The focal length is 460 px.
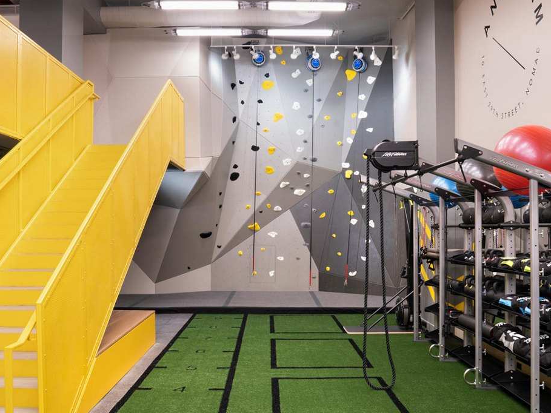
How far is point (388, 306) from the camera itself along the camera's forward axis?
7.49 meters

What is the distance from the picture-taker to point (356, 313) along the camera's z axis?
7649 millimetres

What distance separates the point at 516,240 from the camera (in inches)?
211

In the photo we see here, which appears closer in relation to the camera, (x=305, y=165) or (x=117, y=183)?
(x=117, y=183)

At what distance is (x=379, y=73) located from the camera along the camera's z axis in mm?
9653

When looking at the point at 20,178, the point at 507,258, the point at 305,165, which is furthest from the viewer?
the point at 305,165

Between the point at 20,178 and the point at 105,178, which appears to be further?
the point at 105,178

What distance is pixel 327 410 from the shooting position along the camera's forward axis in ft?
11.6

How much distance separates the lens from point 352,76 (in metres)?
9.64

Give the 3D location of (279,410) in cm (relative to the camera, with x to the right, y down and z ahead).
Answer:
(3, 161, 351)

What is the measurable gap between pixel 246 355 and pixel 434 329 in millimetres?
2374

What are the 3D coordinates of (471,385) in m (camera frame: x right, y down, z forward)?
(1.77, 1.62, 4.06)

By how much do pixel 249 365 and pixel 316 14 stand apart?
611 centimetres

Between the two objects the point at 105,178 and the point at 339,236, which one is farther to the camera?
the point at 339,236

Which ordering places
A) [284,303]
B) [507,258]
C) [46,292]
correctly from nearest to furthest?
1. [46,292]
2. [507,258]
3. [284,303]

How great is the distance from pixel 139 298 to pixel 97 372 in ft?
16.7

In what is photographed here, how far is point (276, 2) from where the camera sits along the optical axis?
7261mm

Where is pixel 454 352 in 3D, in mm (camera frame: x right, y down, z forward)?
(1853, 1514, 4677)

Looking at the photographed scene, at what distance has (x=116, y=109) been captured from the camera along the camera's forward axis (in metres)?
9.08

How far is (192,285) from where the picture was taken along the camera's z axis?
9.29 metres

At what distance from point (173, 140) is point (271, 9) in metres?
2.72

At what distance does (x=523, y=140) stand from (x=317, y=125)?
6.24 meters

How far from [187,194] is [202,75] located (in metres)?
2.40
